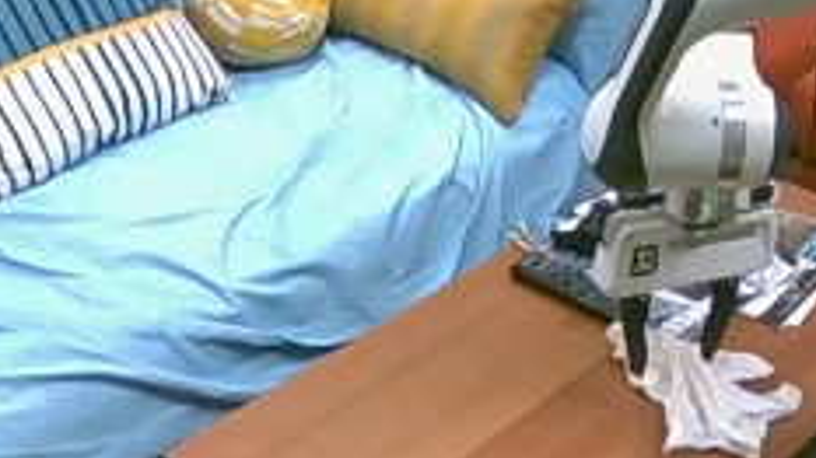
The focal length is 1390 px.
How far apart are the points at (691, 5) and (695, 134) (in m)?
0.150
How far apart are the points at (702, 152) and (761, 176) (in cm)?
6.3
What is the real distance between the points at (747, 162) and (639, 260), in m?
0.171
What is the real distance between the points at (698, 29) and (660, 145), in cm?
12.9
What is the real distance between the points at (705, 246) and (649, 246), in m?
0.066
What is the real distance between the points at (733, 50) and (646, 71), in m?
0.162
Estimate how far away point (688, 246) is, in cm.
135.5
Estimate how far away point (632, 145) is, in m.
1.178
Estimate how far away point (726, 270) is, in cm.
138.6
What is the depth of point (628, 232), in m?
1.314
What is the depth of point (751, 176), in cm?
121.2
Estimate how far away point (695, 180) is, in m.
1.208
